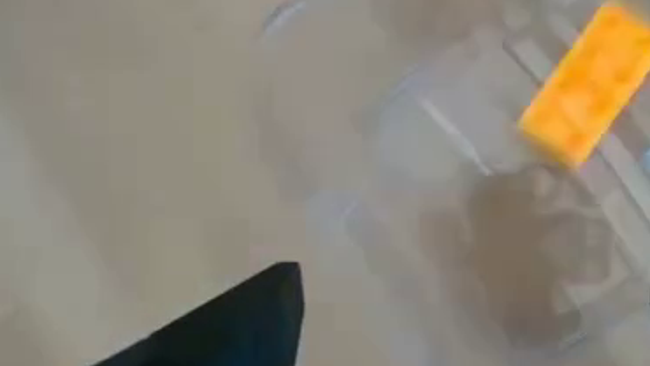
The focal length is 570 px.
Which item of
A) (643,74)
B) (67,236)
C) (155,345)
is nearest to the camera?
(155,345)

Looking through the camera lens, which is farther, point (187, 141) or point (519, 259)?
point (187, 141)

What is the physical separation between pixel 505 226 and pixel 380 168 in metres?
0.062

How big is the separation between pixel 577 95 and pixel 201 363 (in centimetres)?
21.1

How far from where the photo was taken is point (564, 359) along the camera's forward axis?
0.221 metres

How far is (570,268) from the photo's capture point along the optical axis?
225 millimetres

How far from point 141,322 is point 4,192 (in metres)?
0.103

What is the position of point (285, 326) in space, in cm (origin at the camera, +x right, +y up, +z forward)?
(-0.6, -2.4, 9.9)

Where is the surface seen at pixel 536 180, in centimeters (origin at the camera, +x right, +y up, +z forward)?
(9.2, 0.1, 23.5)

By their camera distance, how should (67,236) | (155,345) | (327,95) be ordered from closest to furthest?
(155,345)
(327,95)
(67,236)

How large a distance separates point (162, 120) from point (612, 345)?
0.767 feet

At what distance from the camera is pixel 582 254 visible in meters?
0.224

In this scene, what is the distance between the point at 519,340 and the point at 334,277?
8.5cm

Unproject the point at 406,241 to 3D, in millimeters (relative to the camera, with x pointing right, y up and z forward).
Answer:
(37, -26, 249)

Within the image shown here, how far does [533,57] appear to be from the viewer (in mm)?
244

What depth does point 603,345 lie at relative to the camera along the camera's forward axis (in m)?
0.216

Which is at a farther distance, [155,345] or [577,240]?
[577,240]

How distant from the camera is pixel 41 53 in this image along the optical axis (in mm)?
320

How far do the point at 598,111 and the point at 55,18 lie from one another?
0.901ft

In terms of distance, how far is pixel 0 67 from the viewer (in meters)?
0.326

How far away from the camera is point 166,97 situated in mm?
299

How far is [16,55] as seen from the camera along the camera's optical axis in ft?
1.064

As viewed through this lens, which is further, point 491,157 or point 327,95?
point 327,95
